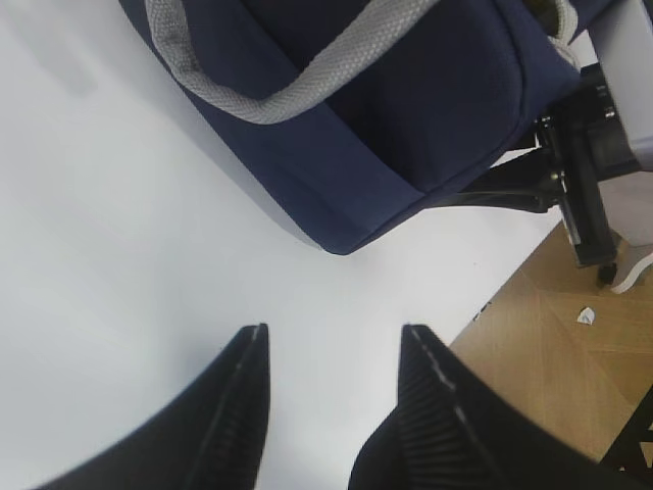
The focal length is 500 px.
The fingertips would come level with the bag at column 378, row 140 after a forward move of 6 in.
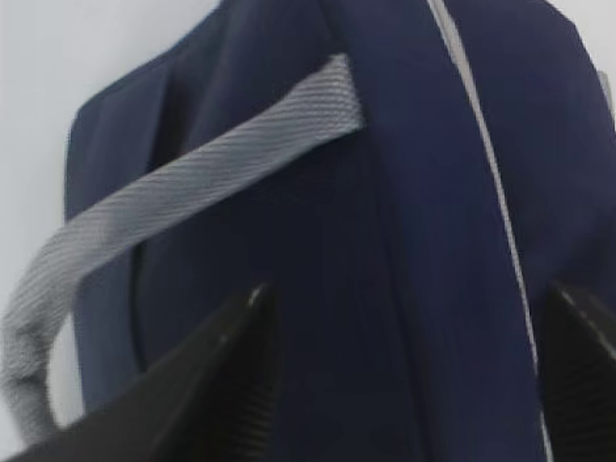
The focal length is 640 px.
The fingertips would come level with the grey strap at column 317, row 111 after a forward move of 2 in.
